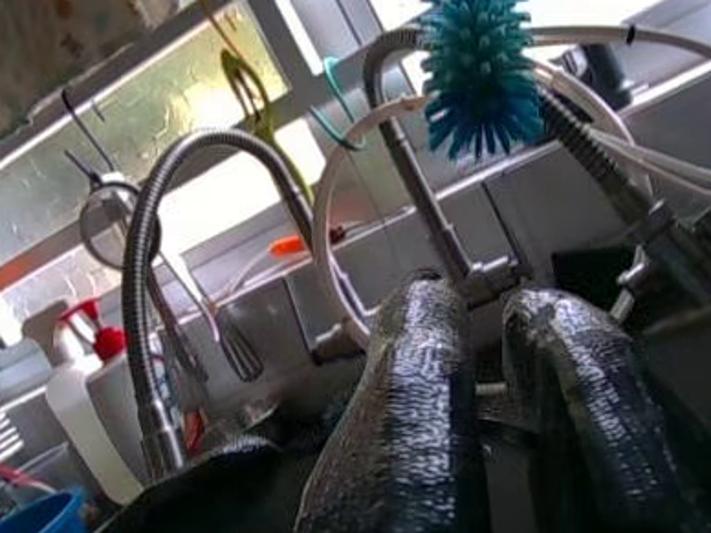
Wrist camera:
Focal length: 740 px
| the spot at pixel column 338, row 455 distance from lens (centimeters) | 7 |
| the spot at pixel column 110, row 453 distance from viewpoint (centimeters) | 71 |
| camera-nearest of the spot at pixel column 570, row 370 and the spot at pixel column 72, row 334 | spot at pixel column 570, row 370 |
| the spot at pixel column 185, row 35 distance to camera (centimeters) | 65 |
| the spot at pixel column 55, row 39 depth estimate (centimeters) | 67 |
